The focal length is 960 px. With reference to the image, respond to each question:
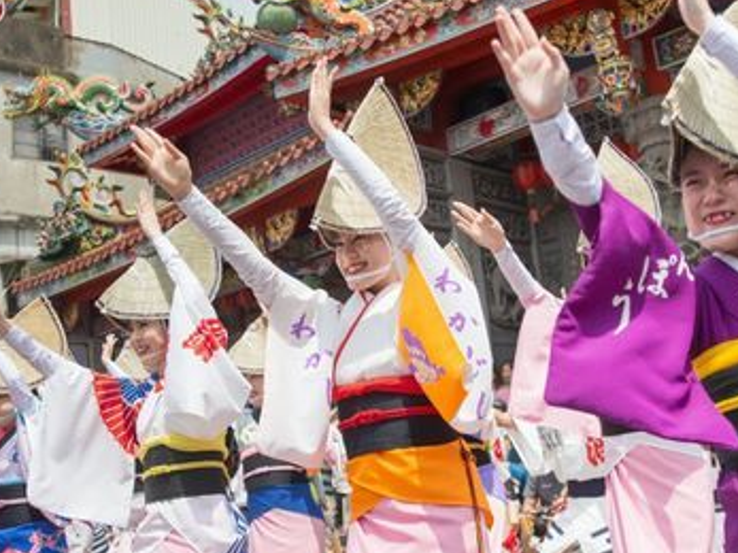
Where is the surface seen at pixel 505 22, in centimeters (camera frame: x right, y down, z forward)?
(31, -58, 220)

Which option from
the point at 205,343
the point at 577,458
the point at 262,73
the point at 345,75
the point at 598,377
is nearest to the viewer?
the point at 598,377

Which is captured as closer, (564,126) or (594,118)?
(564,126)

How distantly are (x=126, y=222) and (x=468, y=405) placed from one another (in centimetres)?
1287

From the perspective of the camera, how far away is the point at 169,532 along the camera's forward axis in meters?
3.85

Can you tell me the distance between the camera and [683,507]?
3891 millimetres

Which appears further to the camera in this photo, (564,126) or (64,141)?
(64,141)

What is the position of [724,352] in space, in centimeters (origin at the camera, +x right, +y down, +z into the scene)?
(81, 17, 214)

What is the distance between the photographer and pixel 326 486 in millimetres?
11353

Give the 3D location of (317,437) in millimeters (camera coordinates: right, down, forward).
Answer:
(-176, 556, 3298)

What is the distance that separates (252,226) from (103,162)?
4.95 metres

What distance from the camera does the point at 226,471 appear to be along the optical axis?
4.13m

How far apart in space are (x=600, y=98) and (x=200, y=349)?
15.2 ft

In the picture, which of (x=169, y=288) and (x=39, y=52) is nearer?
(x=169, y=288)

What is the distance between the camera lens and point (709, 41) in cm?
210

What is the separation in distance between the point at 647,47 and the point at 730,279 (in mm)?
5810

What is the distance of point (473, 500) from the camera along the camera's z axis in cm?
305

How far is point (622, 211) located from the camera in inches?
83.4

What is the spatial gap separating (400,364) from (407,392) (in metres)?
0.09

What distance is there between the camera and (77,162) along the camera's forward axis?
1503cm

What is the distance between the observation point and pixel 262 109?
1300 cm

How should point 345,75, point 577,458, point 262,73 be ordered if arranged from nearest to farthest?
point 577,458 → point 345,75 → point 262,73

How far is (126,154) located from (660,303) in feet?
43.9
